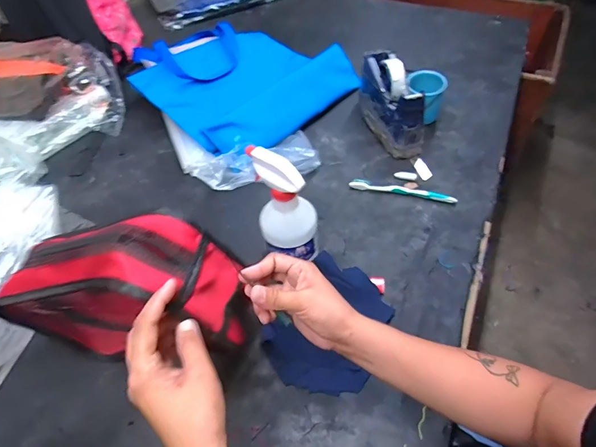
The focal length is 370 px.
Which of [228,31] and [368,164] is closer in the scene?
[368,164]

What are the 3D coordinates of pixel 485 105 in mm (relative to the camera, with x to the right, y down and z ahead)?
(411, -258, 781)

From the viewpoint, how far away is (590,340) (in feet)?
3.959

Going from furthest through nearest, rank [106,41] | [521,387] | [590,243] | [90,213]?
[590,243] → [106,41] → [90,213] → [521,387]

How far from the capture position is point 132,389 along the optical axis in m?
0.284

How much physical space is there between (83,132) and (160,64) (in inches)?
8.56

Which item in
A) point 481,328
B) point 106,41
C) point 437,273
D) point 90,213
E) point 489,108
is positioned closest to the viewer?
point 437,273

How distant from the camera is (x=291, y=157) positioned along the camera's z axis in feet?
2.156

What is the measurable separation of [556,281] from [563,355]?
0.957 feet

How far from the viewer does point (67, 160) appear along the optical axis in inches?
29.21

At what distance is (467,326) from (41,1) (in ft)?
3.439

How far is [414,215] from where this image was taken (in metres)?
0.606

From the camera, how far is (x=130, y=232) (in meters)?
0.338

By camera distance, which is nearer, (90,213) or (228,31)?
(90,213)

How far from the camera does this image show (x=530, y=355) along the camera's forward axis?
1231 millimetres

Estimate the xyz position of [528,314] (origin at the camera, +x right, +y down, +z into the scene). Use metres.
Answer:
(0.831, 0.329, 1.277)

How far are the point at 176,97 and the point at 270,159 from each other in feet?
1.529

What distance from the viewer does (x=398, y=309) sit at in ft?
1.645

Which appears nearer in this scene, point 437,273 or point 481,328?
point 437,273

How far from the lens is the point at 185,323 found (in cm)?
33.1

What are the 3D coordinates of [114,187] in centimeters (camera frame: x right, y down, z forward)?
(-33.4, -6.6, 69.2)

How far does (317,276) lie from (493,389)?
19.2 centimetres

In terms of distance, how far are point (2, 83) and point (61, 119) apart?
0.149m
